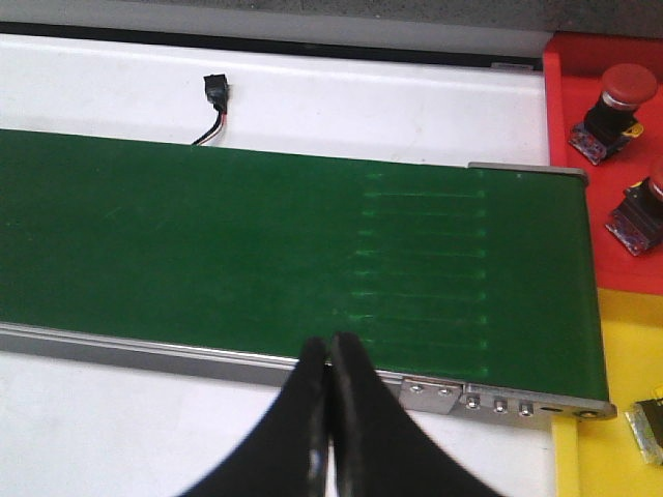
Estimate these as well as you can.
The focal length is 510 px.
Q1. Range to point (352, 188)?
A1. 34.8 centimeters

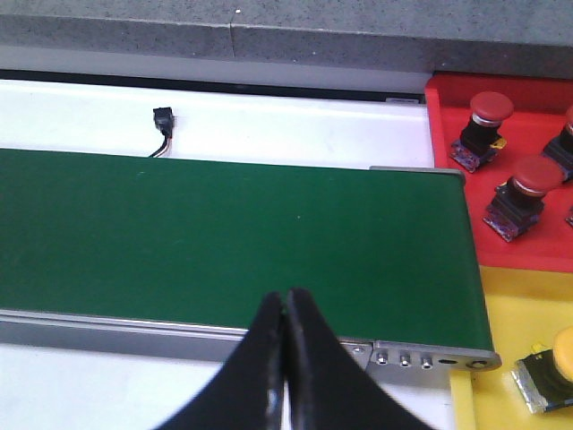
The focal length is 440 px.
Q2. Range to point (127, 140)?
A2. 50.1 centimeters

